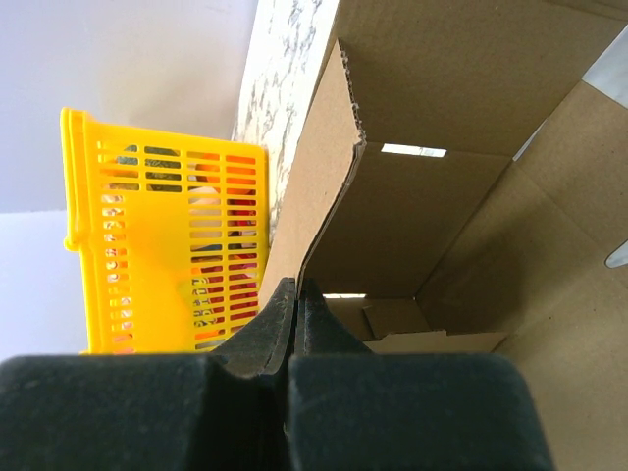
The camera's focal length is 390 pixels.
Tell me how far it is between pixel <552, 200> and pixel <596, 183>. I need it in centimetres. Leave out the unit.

1.9

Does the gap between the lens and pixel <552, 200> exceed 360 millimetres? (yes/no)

No.

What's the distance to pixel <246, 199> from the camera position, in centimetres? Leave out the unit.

53.2

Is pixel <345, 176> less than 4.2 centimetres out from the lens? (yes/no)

No.

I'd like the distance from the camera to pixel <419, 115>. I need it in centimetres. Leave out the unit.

15.0

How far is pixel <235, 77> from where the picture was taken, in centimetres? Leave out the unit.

67.4

